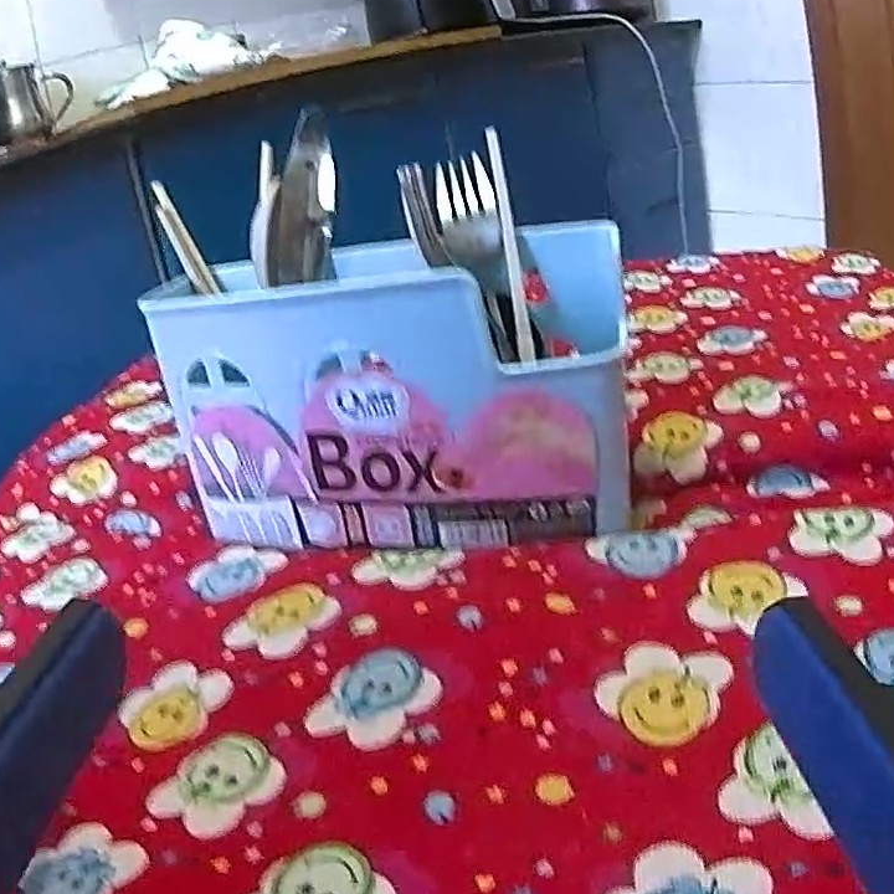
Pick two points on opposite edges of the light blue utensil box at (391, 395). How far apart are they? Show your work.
Physical size ≈ 13.0 cm
Edge pixels: (376, 243), (408, 549)
Size in pixels = sqrt((408 - 376)^2 + (549 - 243)^2) = 308 px
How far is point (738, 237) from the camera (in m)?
1.622
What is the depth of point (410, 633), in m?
0.245
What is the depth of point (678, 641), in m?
0.218
